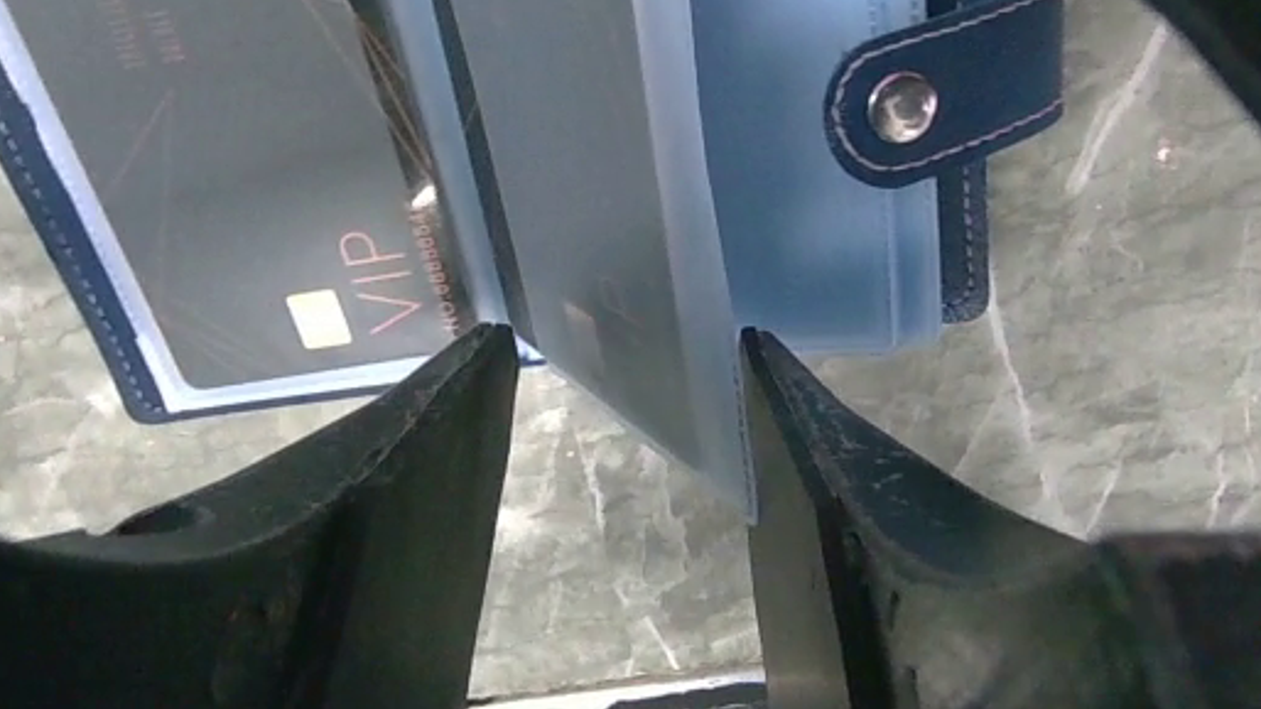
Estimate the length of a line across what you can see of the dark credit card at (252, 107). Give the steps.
Real size ≈ 5.4 cm
Opposite edges: (79, 159), (398, 64)
Size in pixels = √((398 - 79)² + (159 - 64)²) = 333 px
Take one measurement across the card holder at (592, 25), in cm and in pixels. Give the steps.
Real size ≈ 16.1 cm
Opposite edges: (35, 225), (1059, 27)
Size in pixels = √((1059 - 35)² + (225 - 27)²) = 1043 px
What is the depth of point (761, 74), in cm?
13.6
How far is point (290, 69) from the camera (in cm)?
14.5
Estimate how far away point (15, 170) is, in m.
0.15
